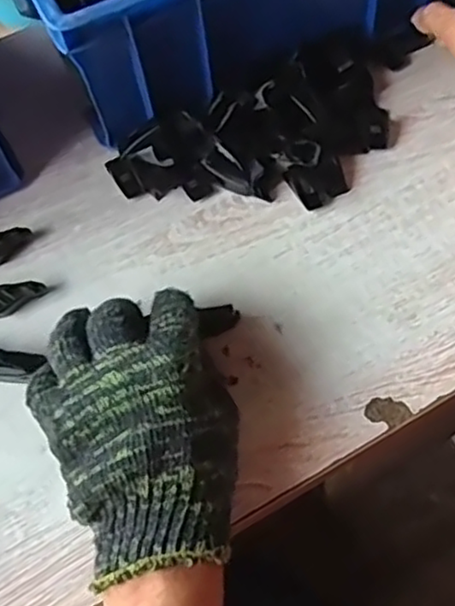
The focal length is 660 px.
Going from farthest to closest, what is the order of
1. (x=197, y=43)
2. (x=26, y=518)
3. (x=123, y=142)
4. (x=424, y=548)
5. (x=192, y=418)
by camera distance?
1. (x=424, y=548)
2. (x=123, y=142)
3. (x=197, y=43)
4. (x=26, y=518)
5. (x=192, y=418)

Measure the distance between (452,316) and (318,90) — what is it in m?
0.20

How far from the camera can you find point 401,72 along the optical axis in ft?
1.73

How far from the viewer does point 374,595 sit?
1.06m

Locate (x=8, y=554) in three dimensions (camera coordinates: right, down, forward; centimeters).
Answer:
(-12.2, 14.1, 38.7)

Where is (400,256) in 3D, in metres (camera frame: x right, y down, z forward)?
(0.121, -0.032, 0.453)

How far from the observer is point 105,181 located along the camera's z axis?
0.50 meters

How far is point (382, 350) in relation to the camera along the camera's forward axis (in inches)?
16.67

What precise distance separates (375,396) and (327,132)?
0.20 m

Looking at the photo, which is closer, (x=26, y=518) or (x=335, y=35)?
(x=26, y=518)

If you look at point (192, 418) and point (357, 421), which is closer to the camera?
point (192, 418)

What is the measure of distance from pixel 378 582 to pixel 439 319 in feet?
2.59

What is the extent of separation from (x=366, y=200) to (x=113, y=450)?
0.840ft

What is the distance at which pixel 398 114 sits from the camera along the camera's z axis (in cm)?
50.9

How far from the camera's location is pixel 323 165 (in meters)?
0.48

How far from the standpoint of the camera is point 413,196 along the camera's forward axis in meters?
0.48

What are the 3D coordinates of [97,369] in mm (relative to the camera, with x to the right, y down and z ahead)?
(-69, 35, 362)

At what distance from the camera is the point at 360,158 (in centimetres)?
49.0

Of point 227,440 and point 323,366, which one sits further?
point 323,366

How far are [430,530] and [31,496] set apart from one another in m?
0.88

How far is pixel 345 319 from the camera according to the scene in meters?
0.44

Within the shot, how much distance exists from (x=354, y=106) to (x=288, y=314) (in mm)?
179

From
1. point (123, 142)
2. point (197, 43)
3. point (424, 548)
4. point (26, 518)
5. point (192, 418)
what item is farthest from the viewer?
point (424, 548)
